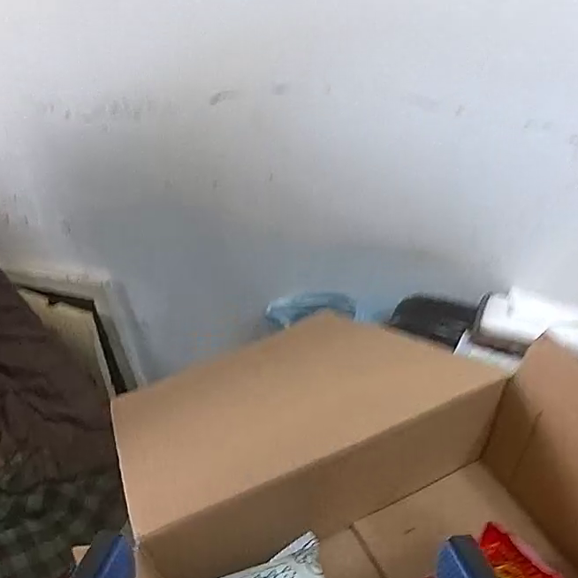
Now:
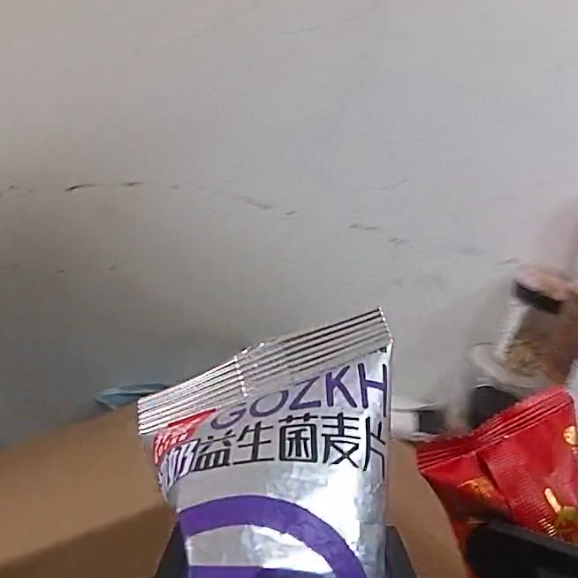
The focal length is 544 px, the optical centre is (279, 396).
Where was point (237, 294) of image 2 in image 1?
[408, 199]
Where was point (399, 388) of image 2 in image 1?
out of view
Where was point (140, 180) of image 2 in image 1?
[289, 85]
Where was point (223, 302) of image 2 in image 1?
[393, 208]
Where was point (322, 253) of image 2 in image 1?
[497, 153]
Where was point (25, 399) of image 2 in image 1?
[189, 315]
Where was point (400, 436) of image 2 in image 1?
out of view
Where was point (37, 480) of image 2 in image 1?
[205, 417]
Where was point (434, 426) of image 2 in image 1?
out of view
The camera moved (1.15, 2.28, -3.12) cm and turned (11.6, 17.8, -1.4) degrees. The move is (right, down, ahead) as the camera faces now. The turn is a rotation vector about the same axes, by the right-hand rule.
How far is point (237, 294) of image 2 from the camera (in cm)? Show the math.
Match in image 1: (408, 199)
Lens distortion: too large to triangulate
Depth ≈ 56.1 cm
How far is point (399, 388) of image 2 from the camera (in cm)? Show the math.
Match in image 1: out of view, so can't triangulate
Depth ≈ 57.1 cm
